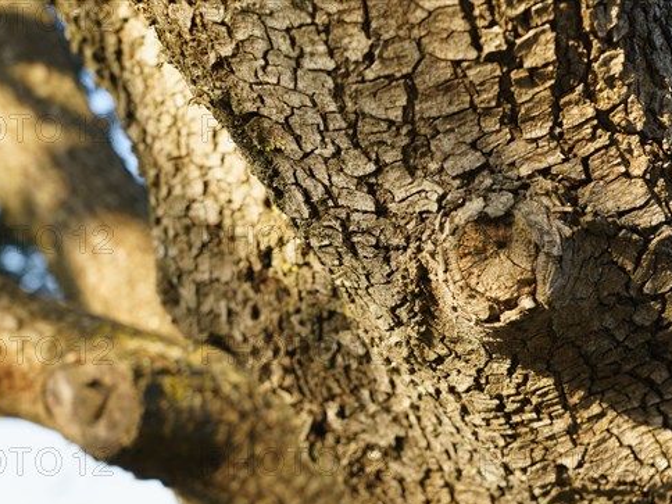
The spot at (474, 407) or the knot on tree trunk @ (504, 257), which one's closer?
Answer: the knot on tree trunk @ (504, 257)
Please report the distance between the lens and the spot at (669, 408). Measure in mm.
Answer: ~786 mm
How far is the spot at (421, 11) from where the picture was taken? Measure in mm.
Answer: ~627 mm
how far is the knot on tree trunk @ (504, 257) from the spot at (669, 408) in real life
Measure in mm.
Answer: ~194 mm
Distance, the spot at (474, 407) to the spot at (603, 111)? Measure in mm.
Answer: ~226 mm
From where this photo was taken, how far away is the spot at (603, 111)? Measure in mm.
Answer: ~674 mm
